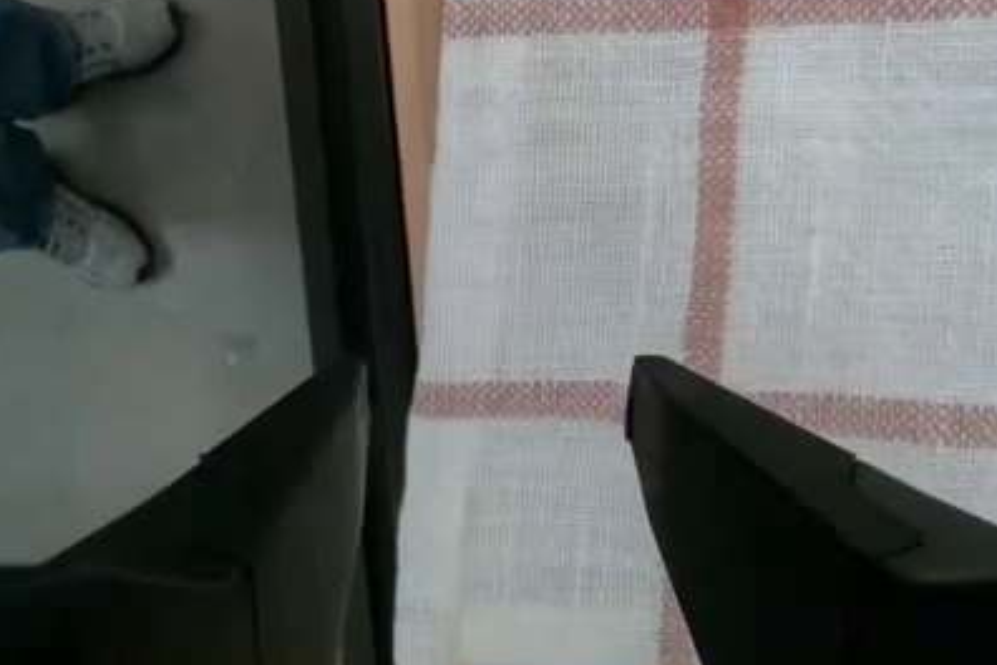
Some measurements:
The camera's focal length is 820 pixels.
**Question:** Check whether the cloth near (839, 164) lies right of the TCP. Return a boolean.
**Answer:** true

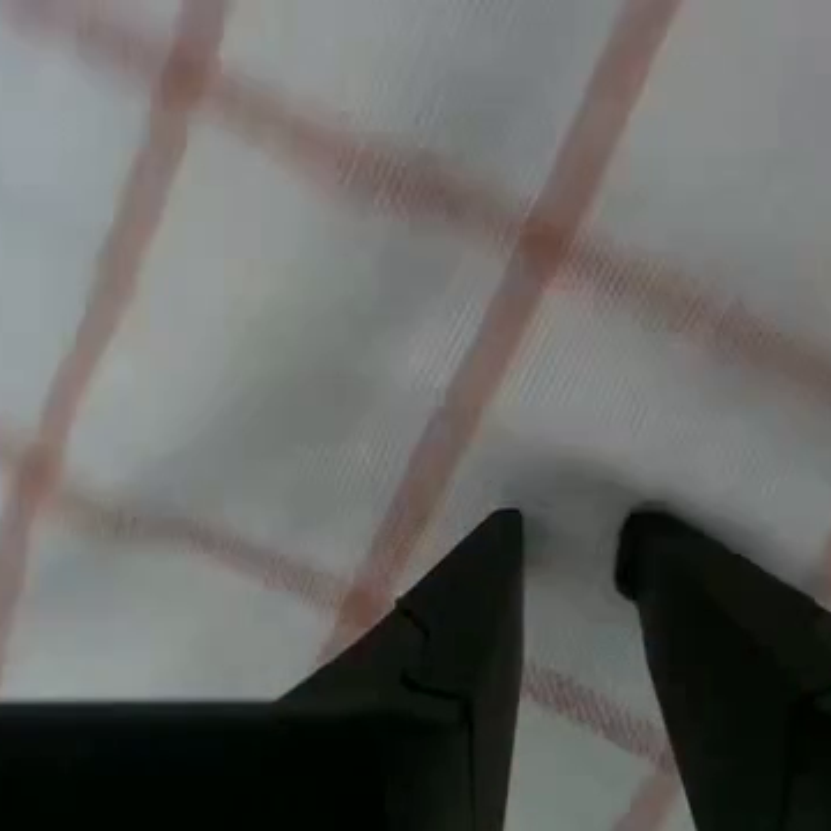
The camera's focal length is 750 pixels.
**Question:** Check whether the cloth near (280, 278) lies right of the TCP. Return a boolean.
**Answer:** false

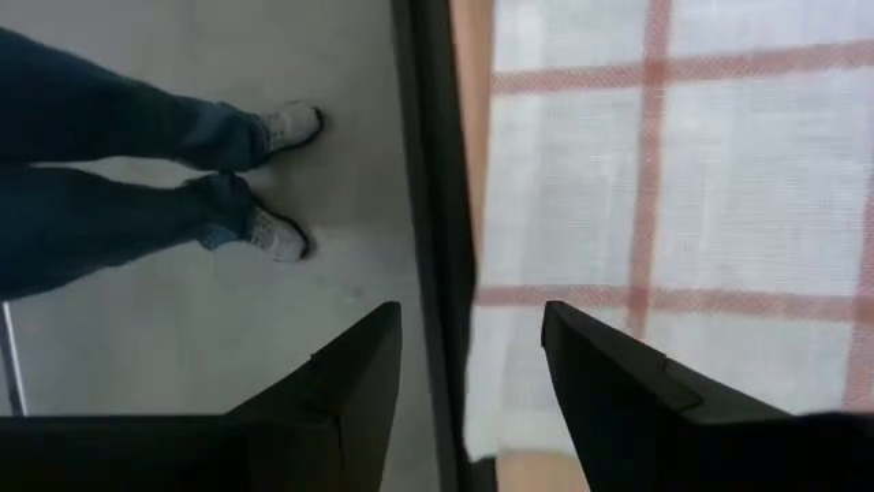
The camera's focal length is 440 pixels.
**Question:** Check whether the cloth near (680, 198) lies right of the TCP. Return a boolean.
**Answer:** true

